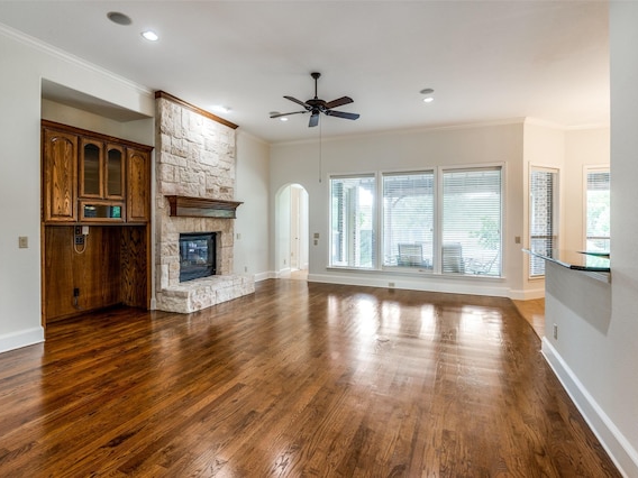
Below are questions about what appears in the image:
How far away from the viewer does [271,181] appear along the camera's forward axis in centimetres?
801

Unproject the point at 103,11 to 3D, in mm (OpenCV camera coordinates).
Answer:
(-1971, -2082, 2959)

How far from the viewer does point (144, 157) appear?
4.81 m

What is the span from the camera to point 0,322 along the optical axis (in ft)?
10.7

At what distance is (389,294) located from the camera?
628 cm

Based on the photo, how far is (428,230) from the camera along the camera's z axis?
6705 mm

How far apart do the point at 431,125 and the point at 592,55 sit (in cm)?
275

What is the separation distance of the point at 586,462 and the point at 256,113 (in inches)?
228

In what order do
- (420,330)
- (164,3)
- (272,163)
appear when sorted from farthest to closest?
1. (272,163)
2. (420,330)
3. (164,3)

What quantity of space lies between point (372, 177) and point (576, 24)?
4187 millimetres

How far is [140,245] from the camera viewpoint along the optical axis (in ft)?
16.4

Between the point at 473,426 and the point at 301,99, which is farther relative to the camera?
the point at 301,99

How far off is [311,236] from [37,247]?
501 cm

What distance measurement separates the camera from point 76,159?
3.87 metres

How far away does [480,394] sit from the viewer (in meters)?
2.60

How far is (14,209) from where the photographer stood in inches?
131

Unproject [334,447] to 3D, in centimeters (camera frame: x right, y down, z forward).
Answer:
(9, 122, 193)

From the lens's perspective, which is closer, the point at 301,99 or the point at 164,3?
the point at 164,3

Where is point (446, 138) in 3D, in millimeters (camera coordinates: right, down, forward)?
(2477, -1959, 6507)

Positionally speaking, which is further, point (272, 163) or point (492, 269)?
point (272, 163)

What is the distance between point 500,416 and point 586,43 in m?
3.81

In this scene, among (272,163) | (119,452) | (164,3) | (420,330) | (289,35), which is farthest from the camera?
(272,163)

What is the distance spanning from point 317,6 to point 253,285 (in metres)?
4.65
